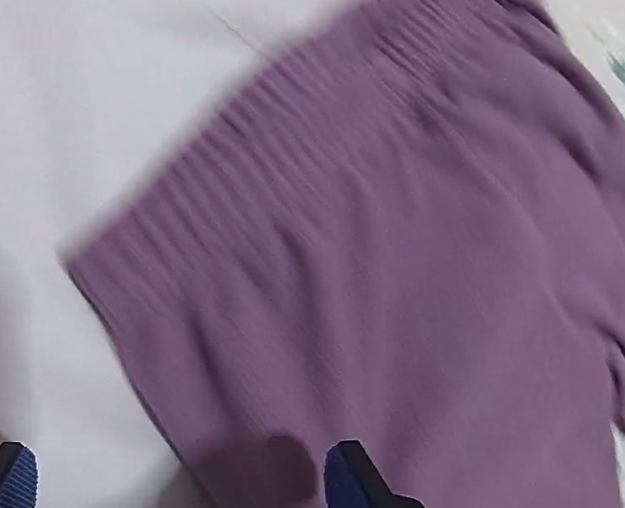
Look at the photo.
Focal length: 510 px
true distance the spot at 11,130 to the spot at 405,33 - 6.2 inches.
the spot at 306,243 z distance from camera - 6.4 inches.
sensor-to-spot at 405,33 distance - 7.9 inches.
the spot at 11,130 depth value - 5.3 inches.
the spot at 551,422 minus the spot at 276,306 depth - 2.1 inches.
